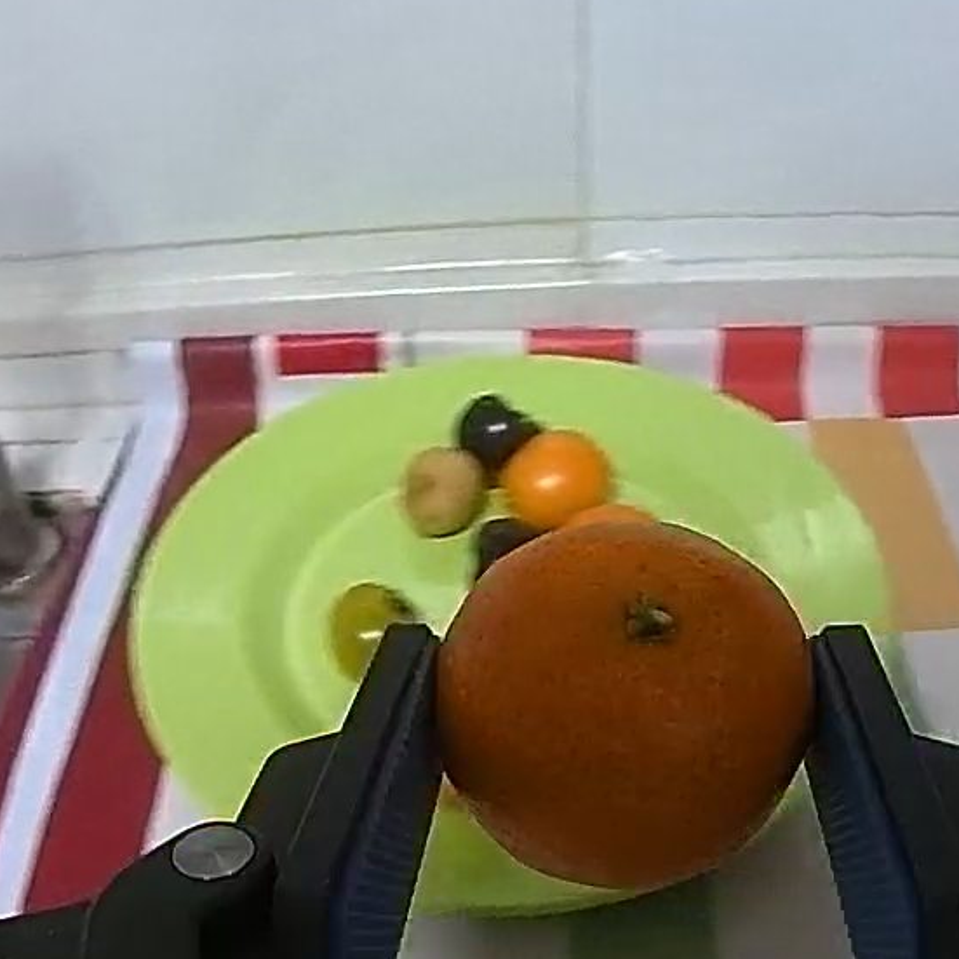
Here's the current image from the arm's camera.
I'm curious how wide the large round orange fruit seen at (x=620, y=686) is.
It measures about 3.7 centimeters.

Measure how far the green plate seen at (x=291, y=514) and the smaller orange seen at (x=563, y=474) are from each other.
9.0 centimeters or so.

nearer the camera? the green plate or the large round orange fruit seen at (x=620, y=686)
The large round orange fruit is closer.

